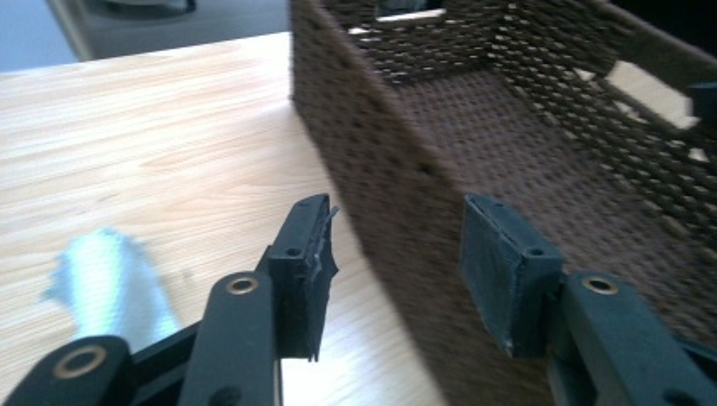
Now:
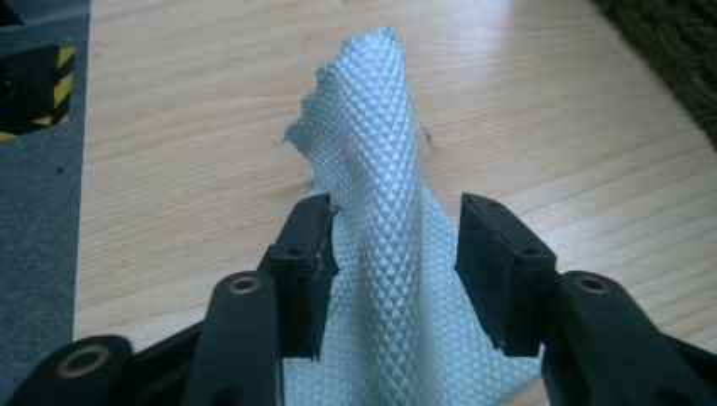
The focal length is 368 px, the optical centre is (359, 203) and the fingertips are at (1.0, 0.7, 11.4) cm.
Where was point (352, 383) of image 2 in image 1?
out of view
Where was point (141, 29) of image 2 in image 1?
out of view
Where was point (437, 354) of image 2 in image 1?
out of view
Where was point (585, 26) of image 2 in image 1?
[317, 180]
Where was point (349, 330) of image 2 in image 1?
out of view
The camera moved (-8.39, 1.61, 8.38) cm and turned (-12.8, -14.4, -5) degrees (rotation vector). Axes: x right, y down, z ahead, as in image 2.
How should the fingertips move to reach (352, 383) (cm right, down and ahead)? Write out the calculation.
Match in image 1: out of view, so can't triangulate
Depth by eye ≈ 12.6 cm
Right of the camera = (x - centre x) × depth / focal length = (352 - 359) × 12.6 / 368 = -0.2 cm
Down from the camera = (y - centre y) × depth / focal length = (383 - 203) × 12.6 / 368 = 6.2 cm
Offset = (right, down, depth) - fingertips = (-0.2, 6.2, 12.6) - (1.0, 0.7, 11.4) = (-1.2, 5.5, 1.2) cm
Would closing now pinch that exact spot? no
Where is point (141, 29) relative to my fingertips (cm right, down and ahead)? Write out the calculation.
Match in image 1: out of view, so can't triangulate
Depth by eye ≈ 23.2 cm
Right of the camera ≈ -13.9 cm
Down from the camera ≈ -11.1 cm
Offset = (right, down, depth) - fingertips = (-13.9, -11.1, 23.2) - (1.0, 0.7, 11.4) = (-14.9, -11.8, 11.8) cm
Would closing now pinch that exact spot? no
